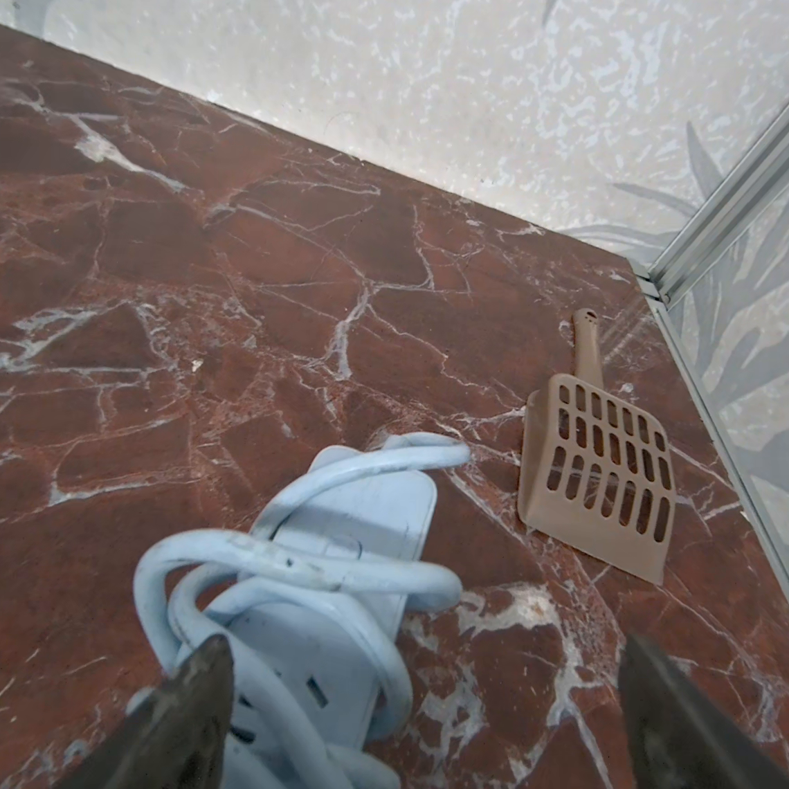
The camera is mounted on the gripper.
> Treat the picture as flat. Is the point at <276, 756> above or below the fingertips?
below
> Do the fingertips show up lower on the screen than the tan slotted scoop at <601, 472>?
yes
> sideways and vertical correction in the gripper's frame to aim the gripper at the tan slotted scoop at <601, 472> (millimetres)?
right 94 and down 62
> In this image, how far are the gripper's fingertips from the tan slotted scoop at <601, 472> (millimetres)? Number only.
182
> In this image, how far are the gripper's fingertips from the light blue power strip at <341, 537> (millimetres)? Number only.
56
